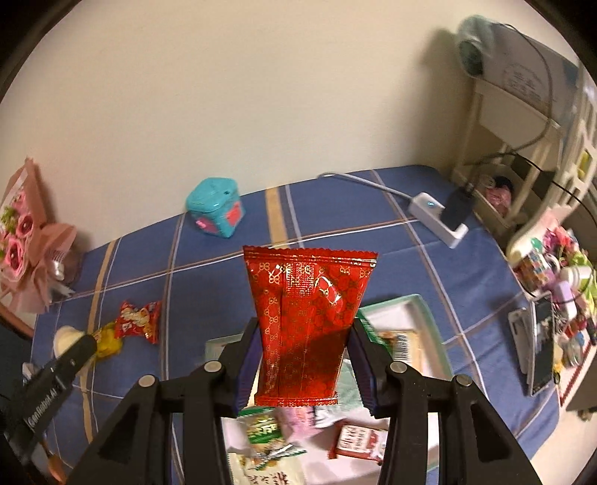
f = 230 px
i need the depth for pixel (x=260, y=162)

About 42.7 centimetres from the camera.

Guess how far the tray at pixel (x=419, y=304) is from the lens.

Around 28.4 centimetres.

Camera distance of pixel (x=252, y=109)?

That's 33.7 centimetres.

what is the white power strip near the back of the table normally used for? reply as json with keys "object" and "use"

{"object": "power strip", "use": "plugging in and powering electrical devices"}

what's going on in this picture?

a black gripper is holding a shiny red packet over a tray of wrapped snacks on a table with a blue striped cloth.

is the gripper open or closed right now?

it's closed on a red packet.

